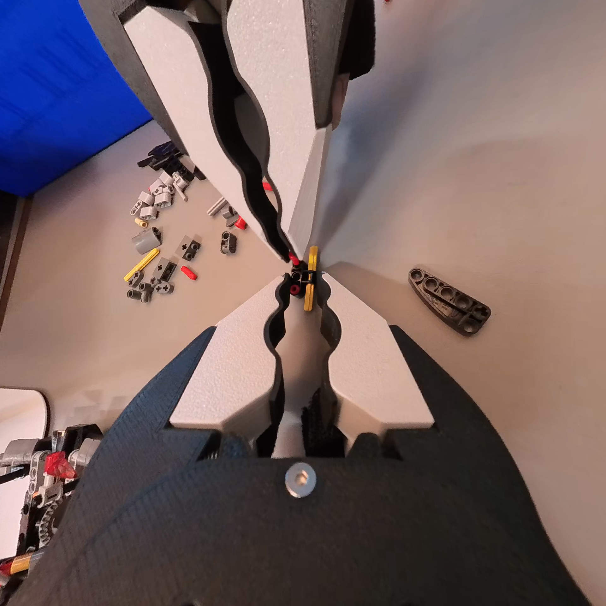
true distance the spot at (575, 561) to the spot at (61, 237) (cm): 43.3
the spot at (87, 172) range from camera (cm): 28.0
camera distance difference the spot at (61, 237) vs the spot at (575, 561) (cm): 17.8
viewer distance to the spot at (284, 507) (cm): 4.5
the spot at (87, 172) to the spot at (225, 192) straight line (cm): 27.6
